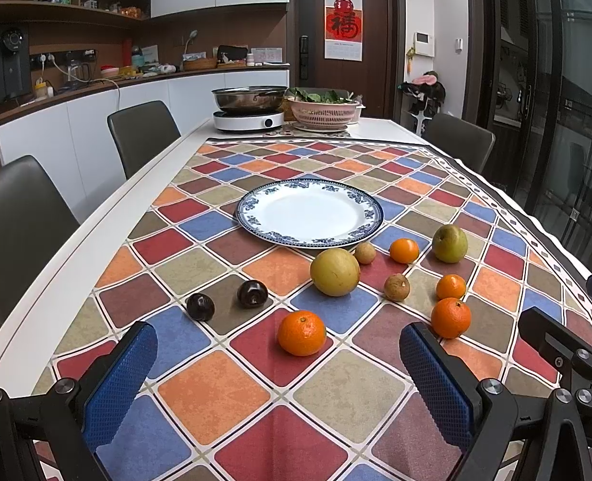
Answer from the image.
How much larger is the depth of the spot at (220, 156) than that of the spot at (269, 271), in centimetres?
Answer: 37.3 centimeters
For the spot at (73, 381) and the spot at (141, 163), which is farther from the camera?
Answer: The spot at (141, 163)
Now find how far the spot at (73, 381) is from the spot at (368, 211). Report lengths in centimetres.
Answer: 42.7 centimeters
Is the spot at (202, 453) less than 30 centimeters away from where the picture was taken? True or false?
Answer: True
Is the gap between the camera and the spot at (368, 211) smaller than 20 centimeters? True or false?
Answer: False
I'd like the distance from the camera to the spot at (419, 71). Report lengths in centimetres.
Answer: 208.0 centimeters
